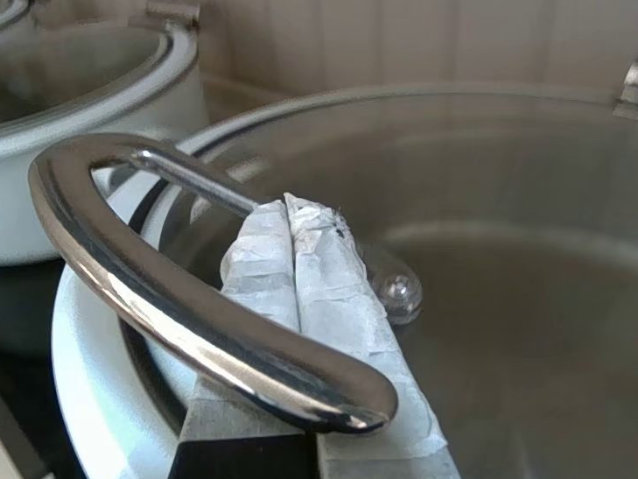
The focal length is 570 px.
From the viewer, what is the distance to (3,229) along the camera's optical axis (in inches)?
17.09

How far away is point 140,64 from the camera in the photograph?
54.4 cm

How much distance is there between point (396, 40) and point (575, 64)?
0.149 metres

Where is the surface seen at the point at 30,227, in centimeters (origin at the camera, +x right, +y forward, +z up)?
(-23.7, 43.5, 1.0)

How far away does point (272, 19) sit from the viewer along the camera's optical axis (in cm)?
58.5

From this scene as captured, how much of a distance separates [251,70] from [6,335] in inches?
15.67

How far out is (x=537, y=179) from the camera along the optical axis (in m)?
0.322

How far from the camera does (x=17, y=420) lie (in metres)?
0.330

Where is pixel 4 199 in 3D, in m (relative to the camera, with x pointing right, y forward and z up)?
(-0.249, 0.417, 0.032)

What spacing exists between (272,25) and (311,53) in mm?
58

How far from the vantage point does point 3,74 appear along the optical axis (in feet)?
1.837

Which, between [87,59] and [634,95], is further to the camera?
[87,59]

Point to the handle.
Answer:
(206,323)

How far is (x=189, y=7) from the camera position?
1.857 ft

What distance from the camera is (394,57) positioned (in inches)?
19.88

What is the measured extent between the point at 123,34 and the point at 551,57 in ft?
1.357
